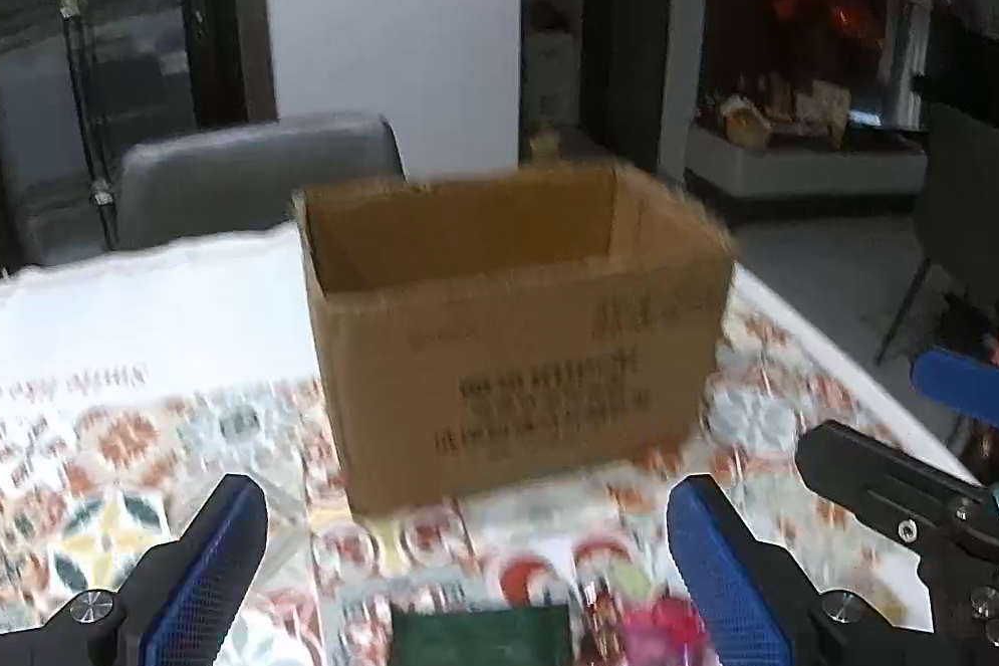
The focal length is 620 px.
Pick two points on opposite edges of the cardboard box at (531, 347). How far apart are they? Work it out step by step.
Physical size ≈ 20.1 cm
Edges: (507, 174), (549, 472)
Size in the image = sqrt((549 - 507)^2 + (472 - 174)^2) = 301 px
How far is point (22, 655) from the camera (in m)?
0.063
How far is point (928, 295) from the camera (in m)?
1.940
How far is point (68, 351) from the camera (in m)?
0.501
